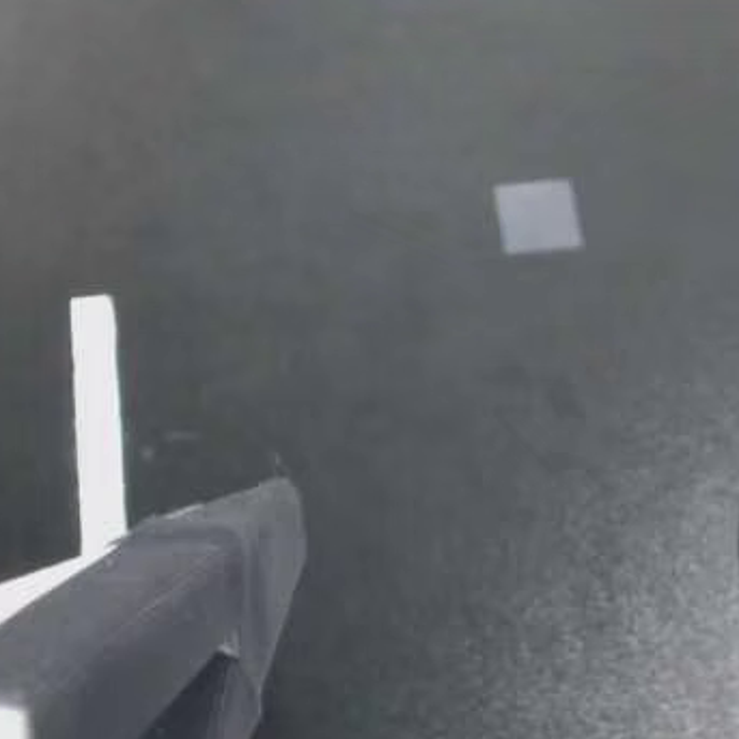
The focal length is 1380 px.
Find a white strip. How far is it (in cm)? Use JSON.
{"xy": [93, 419], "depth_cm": 30.2}
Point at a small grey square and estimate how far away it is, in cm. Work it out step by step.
Pixel: (535, 218)
Opposite edges: (497, 221), (578, 212)
Span in pixels = sqrt((578 - 497)^2 + (221 - 212)^2) = 81 px
Real span ≈ 2.0 cm
Distance from the camera = focal length * real span / span in pixels = 1380 * 2.0 / 81 = 34.1 cm
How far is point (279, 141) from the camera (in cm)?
32.8
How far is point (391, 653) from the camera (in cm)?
29.1
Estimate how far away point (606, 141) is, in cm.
33.4
